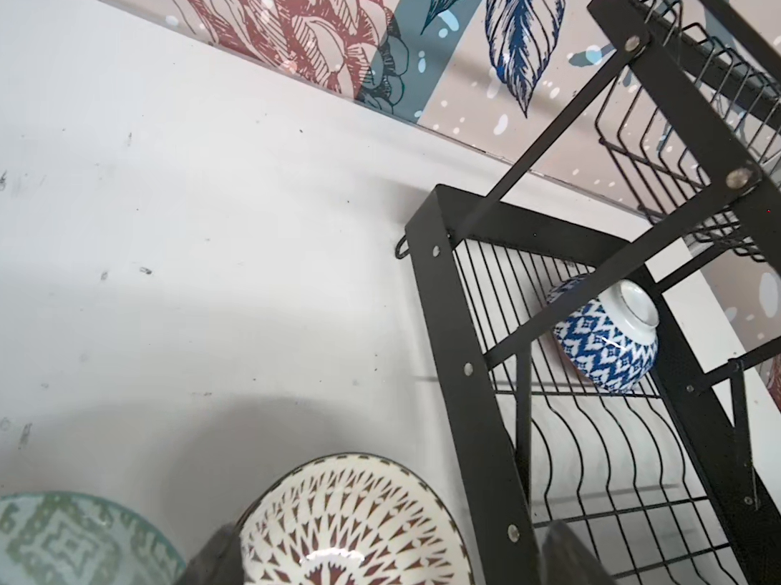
- If the robot moves its gripper to the right, does the gripper move away from the dish rack located at (747, 172)? Write 1 for yes and 0 for no.
- 0
- To line up with the gripper, should the blue-and-white patterned bowl located at (609, 339) travel right or left across the picture?
- left
- To reach the dish rack located at (747, 172), which vertical direction in the picture must the blue-and-white patterned bowl located at (609, 339) travel?
- up
- Does the blue-and-white patterned bowl located at (609, 339) have to move farther from or closer to the camera to get to the dish rack located at (747, 172)?
- closer
